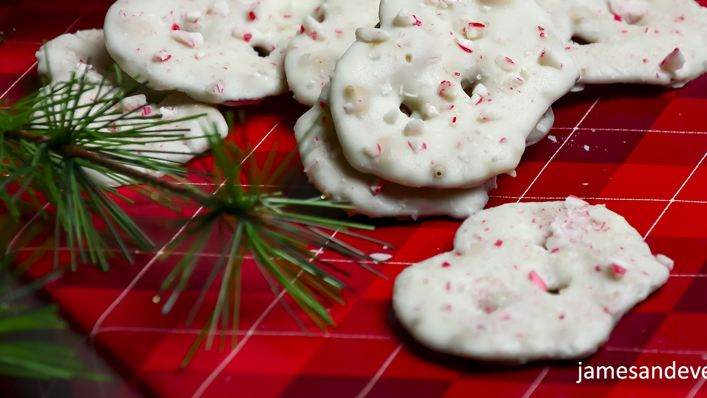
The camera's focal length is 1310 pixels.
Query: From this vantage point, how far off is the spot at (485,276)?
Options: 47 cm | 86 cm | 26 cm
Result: 26 cm
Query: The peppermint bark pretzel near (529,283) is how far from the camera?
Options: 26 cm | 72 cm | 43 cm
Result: 26 cm
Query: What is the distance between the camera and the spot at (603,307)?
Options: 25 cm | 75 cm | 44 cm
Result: 25 cm
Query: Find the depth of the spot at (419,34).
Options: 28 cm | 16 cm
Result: 28 cm
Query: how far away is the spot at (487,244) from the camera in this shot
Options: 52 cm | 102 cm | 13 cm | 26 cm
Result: 26 cm
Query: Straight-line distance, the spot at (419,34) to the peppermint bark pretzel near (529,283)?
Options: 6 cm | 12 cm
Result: 6 cm
